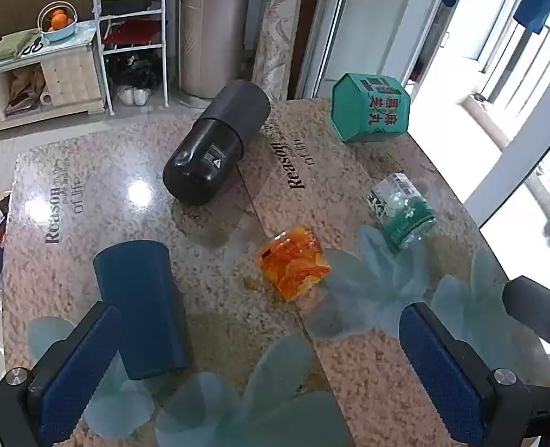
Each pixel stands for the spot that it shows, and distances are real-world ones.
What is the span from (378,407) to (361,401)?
0.020 m

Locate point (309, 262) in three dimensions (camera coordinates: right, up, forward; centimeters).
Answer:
(3.2, -3.6, 30.7)

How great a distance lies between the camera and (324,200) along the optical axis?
16.80 inches

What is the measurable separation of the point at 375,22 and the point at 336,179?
1.389 meters

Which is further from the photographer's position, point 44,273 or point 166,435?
point 44,273

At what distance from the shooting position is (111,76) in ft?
4.737

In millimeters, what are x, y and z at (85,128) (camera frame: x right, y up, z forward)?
(-952, 474, 1433)

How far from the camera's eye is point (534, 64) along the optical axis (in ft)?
5.598

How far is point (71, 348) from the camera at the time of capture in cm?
7.9

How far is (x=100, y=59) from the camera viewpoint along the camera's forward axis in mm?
1271

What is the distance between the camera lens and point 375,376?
0.308m

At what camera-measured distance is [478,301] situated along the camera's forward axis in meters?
0.376

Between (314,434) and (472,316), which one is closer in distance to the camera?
(314,434)

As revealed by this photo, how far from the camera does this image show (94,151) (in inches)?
16.27

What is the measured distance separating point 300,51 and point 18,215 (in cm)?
151.6

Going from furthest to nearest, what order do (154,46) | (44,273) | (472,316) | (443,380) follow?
1. (154,46)
2. (472,316)
3. (44,273)
4. (443,380)

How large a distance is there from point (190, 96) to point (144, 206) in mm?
1467

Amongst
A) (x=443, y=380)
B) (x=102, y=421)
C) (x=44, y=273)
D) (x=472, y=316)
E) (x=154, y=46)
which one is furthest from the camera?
(x=154, y=46)

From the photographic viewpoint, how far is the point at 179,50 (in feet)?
4.810

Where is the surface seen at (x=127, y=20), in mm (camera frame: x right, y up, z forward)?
(-777, 1068, 1397)

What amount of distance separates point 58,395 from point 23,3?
6.570 feet

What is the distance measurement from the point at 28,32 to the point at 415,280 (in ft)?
6.224

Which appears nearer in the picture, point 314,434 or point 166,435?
point 166,435
